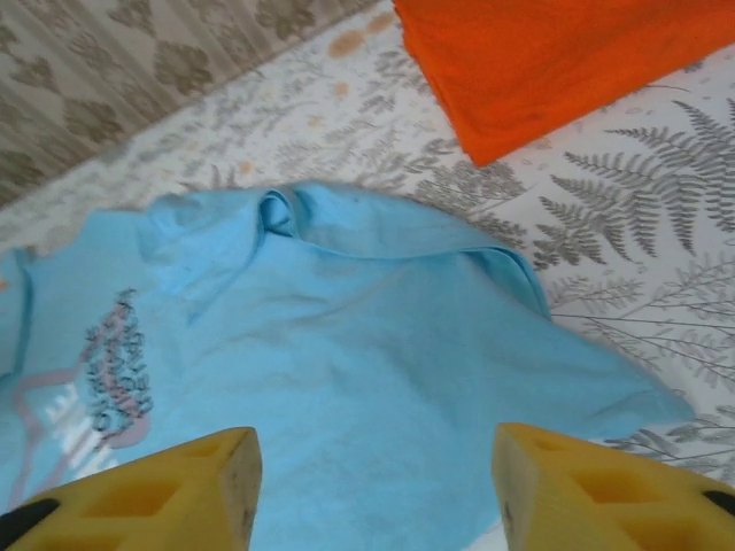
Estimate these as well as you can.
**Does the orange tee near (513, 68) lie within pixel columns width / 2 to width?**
Yes

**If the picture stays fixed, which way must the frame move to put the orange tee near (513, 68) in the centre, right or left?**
Right

